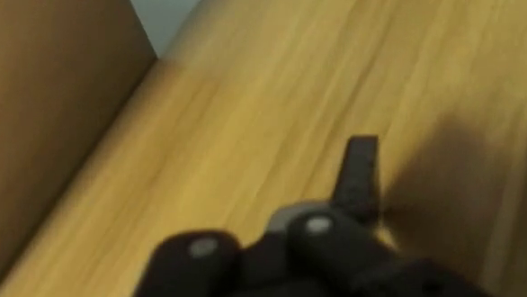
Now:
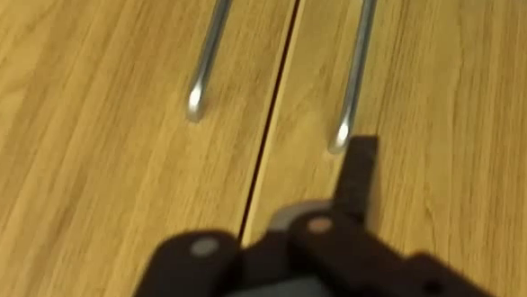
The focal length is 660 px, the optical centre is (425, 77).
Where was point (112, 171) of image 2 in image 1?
out of view
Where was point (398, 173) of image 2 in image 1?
out of view
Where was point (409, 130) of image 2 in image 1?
out of view
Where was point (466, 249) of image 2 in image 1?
out of view
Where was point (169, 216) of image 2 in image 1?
out of view
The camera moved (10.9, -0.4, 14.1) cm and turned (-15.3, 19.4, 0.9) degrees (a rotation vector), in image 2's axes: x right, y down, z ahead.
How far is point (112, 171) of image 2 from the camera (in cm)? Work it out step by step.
In image 1: out of view, so can't triangulate
Depth: about 33.6 cm
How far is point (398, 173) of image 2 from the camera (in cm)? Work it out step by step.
In image 1: out of view, so can't triangulate
Depth: about 38.2 cm
